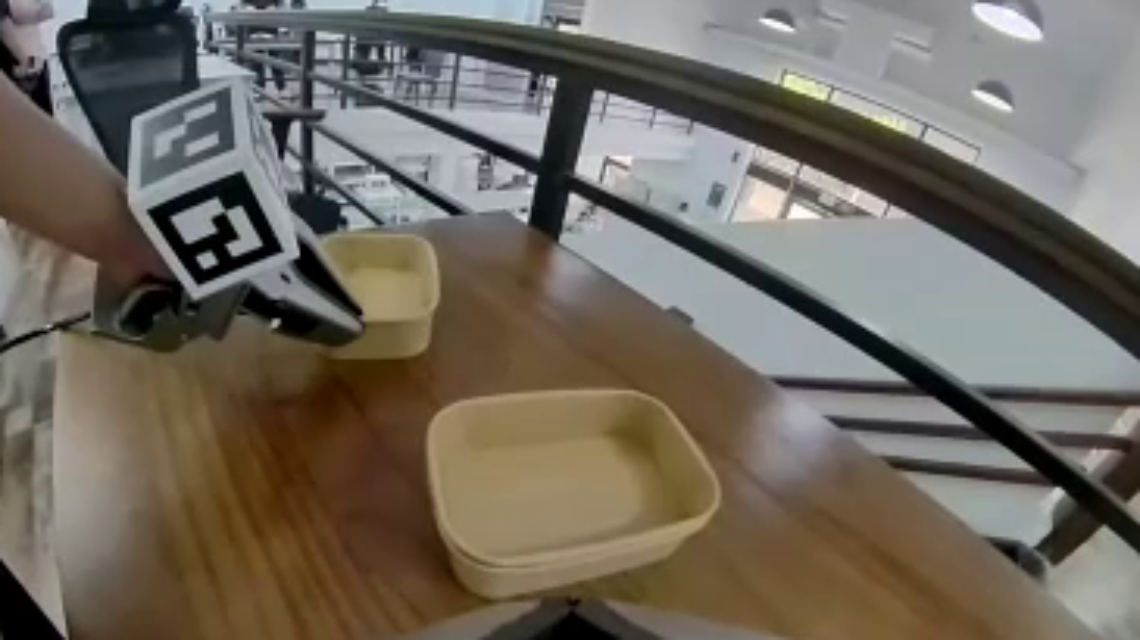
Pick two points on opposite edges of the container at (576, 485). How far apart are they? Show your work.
True span ≈ 18.0 cm
Opposite edges: (436, 513), (697, 448)
Span in the image = √((697 − 436)² + (513 − 448)²) = 269 px
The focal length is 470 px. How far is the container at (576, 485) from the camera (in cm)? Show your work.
Distance from the camera = focal length × true span / span in the image = 470 × 18.0 / 269 = 31.4 cm
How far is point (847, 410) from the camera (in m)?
2.02
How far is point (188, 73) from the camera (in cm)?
100.6
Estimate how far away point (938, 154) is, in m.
0.41
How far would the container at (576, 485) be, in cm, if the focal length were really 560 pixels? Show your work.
Distance from the camera = focal length × true span / span in the image = 560 × 18.0 / 269 = 37.5 cm
